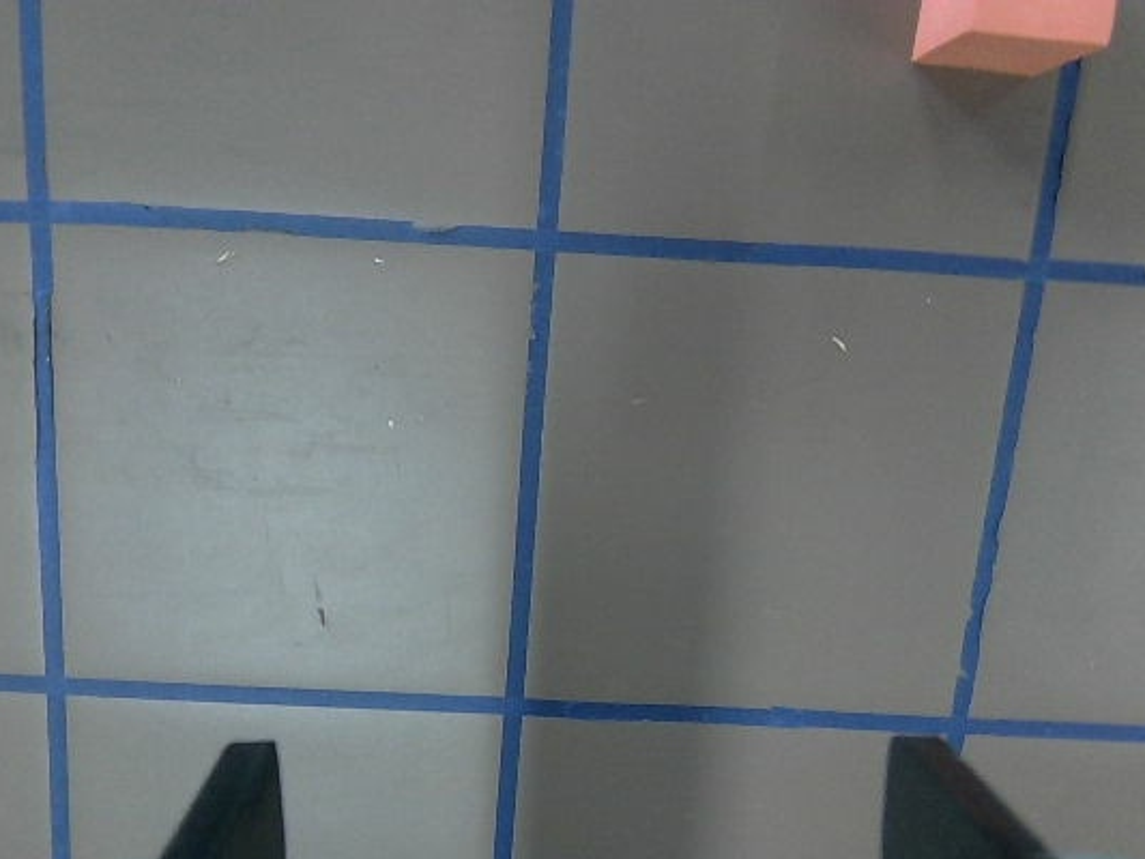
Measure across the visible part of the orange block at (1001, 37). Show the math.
True size: about 8.0 cm
Edges: (916, 37), (1109, 37)
Size in pixels = 1109 - 916 = 193 px
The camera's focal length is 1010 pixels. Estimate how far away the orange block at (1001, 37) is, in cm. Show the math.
Distance = focal length * true size / size in pixels = 1010 * 8.0 / 193 = 41.9 cm
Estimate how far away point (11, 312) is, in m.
0.48
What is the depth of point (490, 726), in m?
0.54
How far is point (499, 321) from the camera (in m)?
0.49
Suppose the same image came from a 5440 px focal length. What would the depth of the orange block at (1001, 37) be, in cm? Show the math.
Distance = focal length * true size / size in pixels = 5440 * 8.0 / 193 = 225.5 cm
